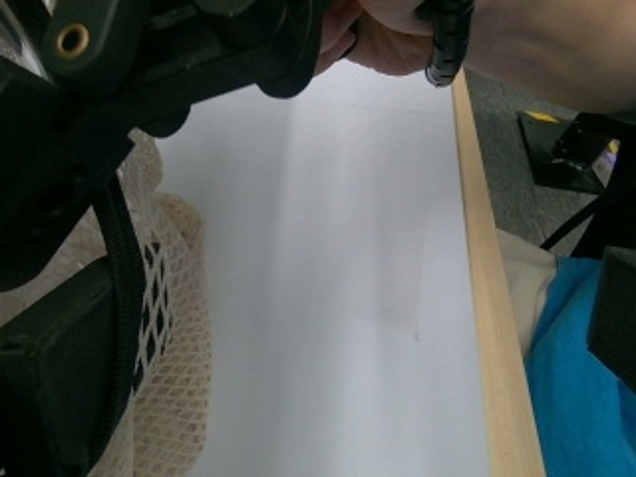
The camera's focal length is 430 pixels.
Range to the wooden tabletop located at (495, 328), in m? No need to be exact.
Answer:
Roughly 0.27 meters.
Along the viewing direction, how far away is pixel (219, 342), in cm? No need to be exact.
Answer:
Depth: 24 centimeters.
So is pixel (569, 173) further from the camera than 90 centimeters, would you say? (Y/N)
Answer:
Y
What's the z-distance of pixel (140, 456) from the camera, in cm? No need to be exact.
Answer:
Somewhere near 20 centimeters.
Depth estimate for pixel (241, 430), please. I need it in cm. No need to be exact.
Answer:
Estimated at 21 centimeters.
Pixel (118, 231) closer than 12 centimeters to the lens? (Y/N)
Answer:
Y
